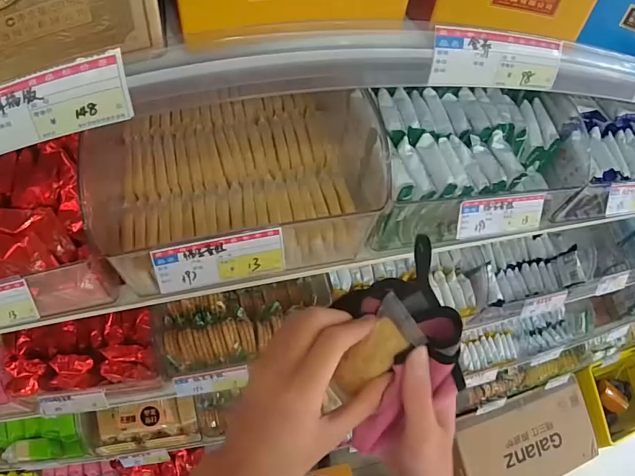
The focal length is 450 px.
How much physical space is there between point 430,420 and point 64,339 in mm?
501

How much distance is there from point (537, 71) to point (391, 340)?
8.53 inches

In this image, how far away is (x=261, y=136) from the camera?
0.479m

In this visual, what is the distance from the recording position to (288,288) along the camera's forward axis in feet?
2.311

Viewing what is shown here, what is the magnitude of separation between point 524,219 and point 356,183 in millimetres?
177

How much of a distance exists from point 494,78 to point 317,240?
0.743ft

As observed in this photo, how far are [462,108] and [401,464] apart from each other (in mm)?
348

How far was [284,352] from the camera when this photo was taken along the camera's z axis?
0.885 feet

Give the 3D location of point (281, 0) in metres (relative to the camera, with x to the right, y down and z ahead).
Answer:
(-0.016, -0.120, 0.199)

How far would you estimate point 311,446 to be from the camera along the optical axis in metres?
0.267

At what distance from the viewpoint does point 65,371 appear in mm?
519

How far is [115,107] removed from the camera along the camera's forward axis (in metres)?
0.210

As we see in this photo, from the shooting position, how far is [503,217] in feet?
1.344

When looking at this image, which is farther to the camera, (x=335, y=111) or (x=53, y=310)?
(x=335, y=111)

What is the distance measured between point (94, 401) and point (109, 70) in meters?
0.510

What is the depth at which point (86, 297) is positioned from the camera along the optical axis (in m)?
0.363

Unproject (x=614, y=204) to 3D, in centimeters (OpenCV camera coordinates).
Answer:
(35.9, -5.3, 45.0)

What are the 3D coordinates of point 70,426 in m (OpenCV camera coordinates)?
(-0.488, 0.361, 0.719)

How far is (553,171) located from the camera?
49.5 centimetres
